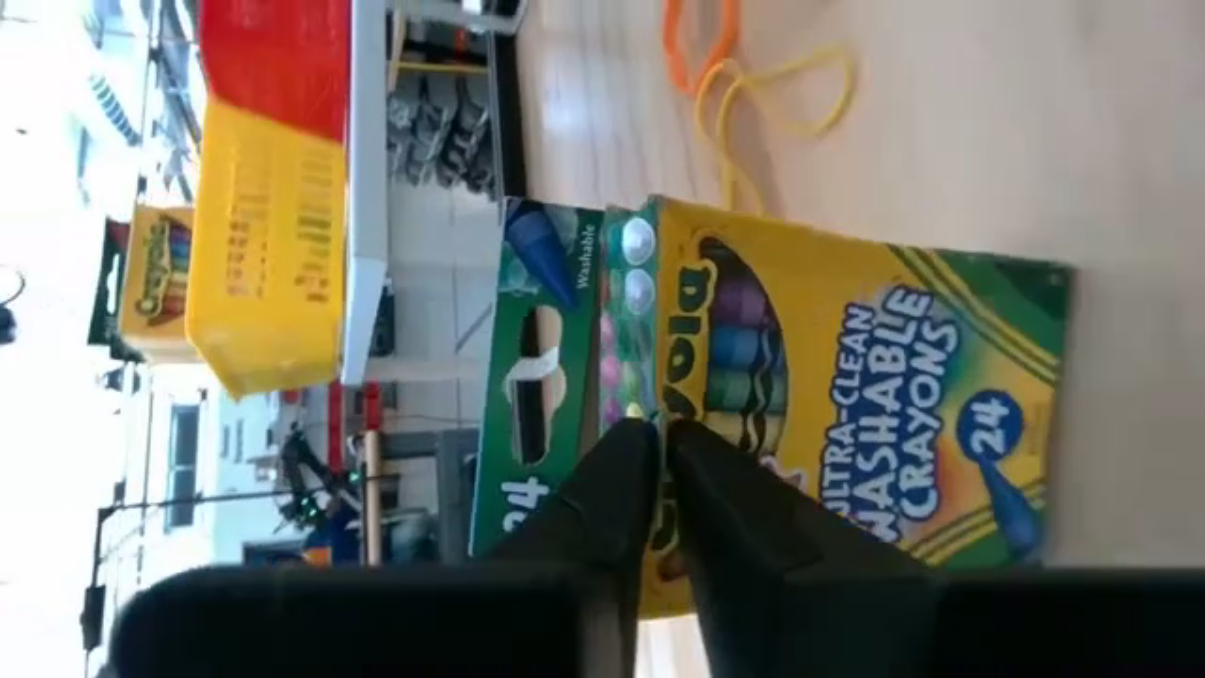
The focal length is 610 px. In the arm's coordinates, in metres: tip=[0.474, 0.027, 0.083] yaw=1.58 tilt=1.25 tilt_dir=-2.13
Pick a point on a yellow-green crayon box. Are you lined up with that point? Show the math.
Yellow-green crayon box: pixel (859, 355)
Spot straight below the gripper: (988, 451)
Error right in the picture ≈ 0.013 m (measured parallel to the ground, though from here the point appears left of the landing spot)
Error up in the picture ≈ 0.017 m
Picture right, in the arm's axes = (cos(yaw), sin(yaw)) = (cos(1.58), sin(1.58)) = (-0.009, 1.000)
Picture up, in the arm's axes = (-sin(yaw), cos(yaw)) = (-1.000, -0.009)
Move = error right × picture right + error up × picture up = 0.013 × (-0.009, 1.000) + 0.017 × (-1.000, -0.009) = (-0.017, 0.013) m
New position = tip + move = (0.474, 0.027) + (-0.017, 0.013) = (0.457, 0.040) m
Length of the move = √((-0.017)² + 0.013²) = 0.021 m
Lined up (within 0.02 m)? 0.021 ≥ 0.02, so no
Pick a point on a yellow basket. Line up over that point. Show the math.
Yellow basket: pixel (270, 232)
Spot straight below the gripper: (988, 451)
Error right in the picture ≈ -0.184 m
Error up in the picture ≈ 0.095 m
Picture right, in the arm's axes = (cos(yaw), sin(yaw)) = (cos(1.58), sin(1.58)) = (-0.009, 1.000)
Picture up, in the arm's axes = (-sin(yaw), cos(yaw)) = (-1.000, -0.009)
Move = error right × picture right + error up × picture up = -0.184 × (-0.009, 1.000) + 0.095 × (-1.000, -0.009) = (-0.093, -0.185) m
New position = tip + move = (0.474, 0.027) + (-0.093, -0.185) = (0.381, -0.158) m
Length of the move = √((-0.093)² + (-0.185)²) = 0.207 m
Lined up before the move (within 0.02 m)? 0.207 ≥ 0.02, so no
